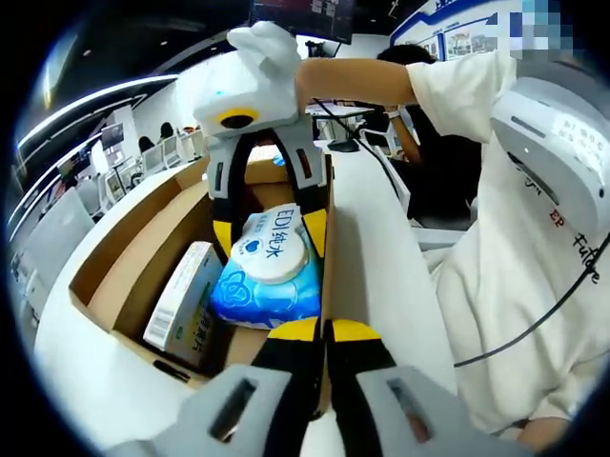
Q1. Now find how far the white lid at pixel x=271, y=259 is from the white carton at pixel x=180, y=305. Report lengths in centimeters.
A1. I get 8.9cm.

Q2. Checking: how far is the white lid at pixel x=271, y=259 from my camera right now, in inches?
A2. It's about 6.4in away.

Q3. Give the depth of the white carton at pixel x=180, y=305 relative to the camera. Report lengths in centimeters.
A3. 12.6cm.

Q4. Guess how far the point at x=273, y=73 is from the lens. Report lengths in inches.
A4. Maybe 3.7in.

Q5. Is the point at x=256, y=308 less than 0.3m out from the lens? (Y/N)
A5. Y

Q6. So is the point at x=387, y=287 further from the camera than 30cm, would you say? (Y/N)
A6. N

